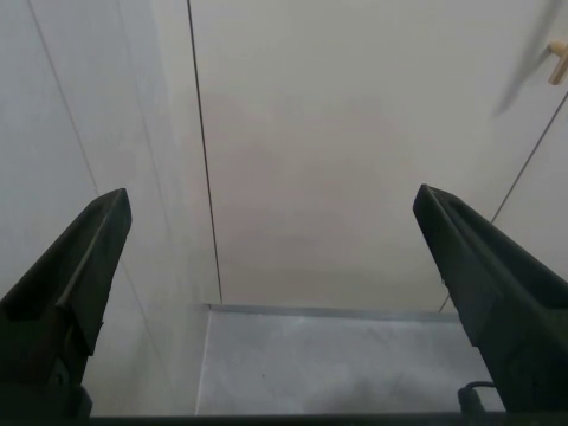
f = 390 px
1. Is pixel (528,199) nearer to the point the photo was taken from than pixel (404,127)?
no
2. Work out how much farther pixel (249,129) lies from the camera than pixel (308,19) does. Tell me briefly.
The depth of pixel (249,129) exceeds that of pixel (308,19) by 89 millimeters.
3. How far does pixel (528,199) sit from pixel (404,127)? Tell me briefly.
Pixel (404,127) and pixel (528,199) sit about 261 millimeters from each other.
